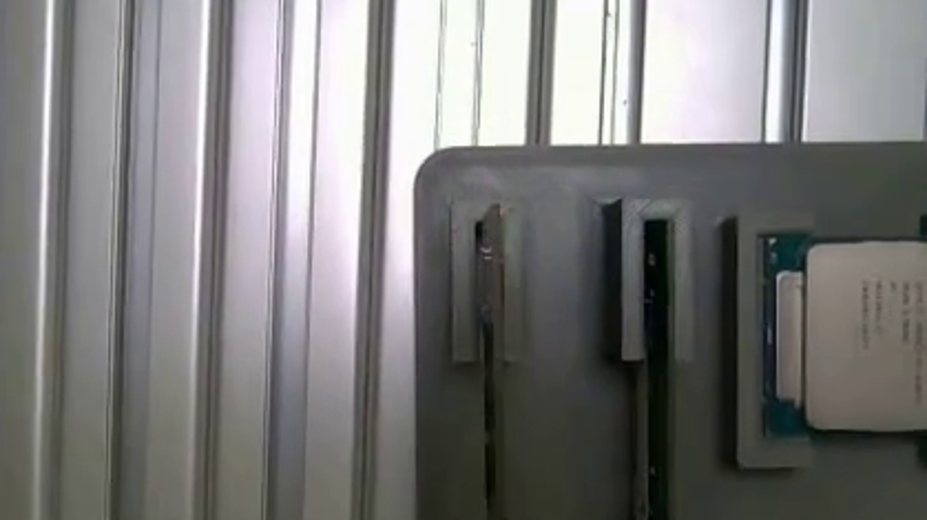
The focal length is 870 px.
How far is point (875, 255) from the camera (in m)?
0.191
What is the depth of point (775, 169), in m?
0.205
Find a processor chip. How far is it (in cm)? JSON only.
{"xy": [883, 335], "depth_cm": 19.1}
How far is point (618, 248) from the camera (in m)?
0.190
